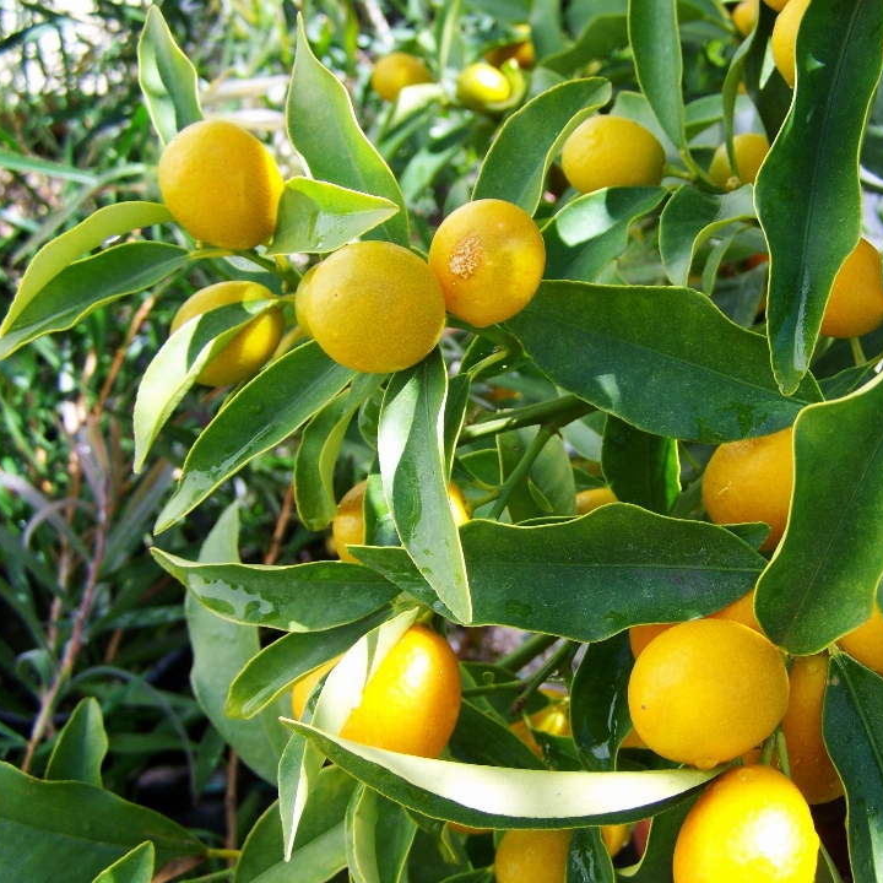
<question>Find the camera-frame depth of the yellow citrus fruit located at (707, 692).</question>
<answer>22.1 cm</answer>
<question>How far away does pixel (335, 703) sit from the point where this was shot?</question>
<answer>23.7 cm</answer>
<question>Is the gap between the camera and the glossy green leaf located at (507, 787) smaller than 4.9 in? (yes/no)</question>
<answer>no</answer>
